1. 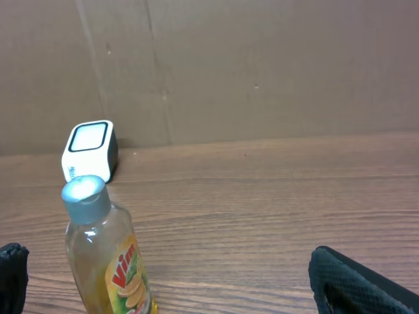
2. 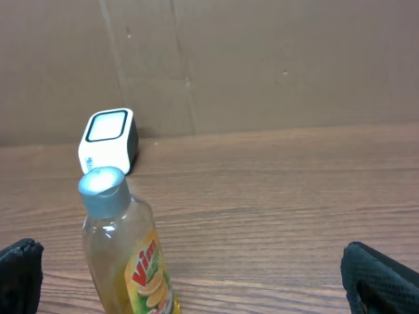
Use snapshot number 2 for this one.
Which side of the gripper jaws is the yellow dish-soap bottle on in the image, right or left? left
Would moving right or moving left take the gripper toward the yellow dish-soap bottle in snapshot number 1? left
